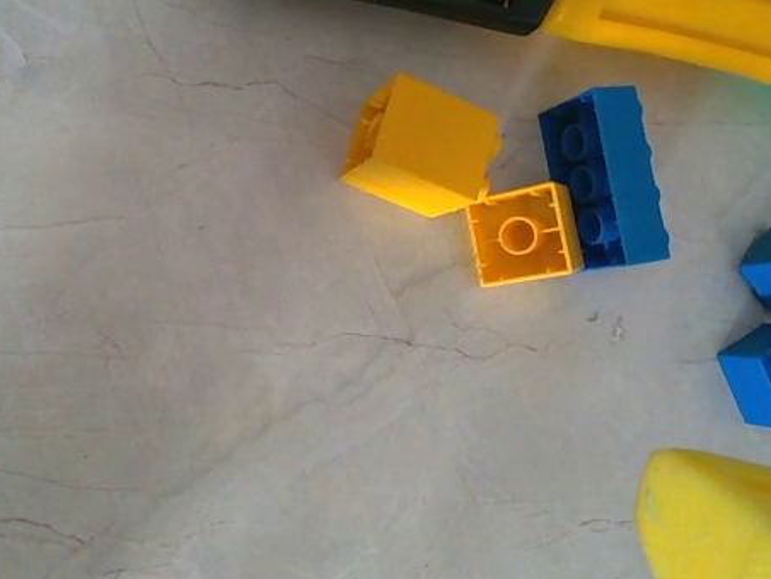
**Which way would a fan aimed from the yellow brick @ [425, 146] at the blue brick @ [596, 139] push the air, left or right as seen by the camera?
1: left
2: right**
2

**If the blue brick @ [596, 139] rolls and bumps the yellow brick @ [425, 146], does the yellow brick @ [425, 146] get pushed right or left as the camera sees it?
1: left
2: right**
1

